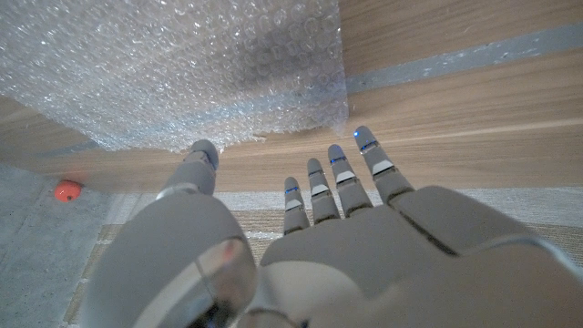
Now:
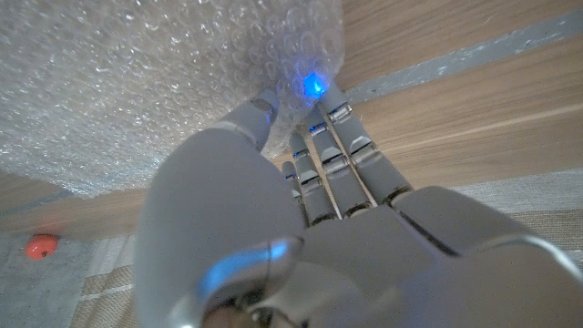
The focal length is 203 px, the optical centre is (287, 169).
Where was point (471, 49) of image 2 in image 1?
[452, 55]
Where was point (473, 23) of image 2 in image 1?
[452, 31]
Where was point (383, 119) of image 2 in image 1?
[374, 112]
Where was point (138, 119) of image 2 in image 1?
[161, 86]
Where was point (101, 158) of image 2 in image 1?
[126, 117]
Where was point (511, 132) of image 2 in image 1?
[498, 140]
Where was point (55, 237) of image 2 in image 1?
[79, 185]
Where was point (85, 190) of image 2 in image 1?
[108, 143]
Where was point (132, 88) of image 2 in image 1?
[155, 56]
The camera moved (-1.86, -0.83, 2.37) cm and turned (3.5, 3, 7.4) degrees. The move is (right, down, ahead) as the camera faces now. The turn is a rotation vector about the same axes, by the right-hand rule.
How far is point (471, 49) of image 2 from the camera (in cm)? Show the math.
In image 1: (452, 55)
Lens distortion: small, but non-square pixels can throw off triangulation
Depth by eye ≈ 13.0 cm
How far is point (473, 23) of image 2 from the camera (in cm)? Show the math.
In image 1: (452, 31)
Lens distortion: small, but non-square pixels can throw off triangulation
Depth by eye ≈ 11.6 cm
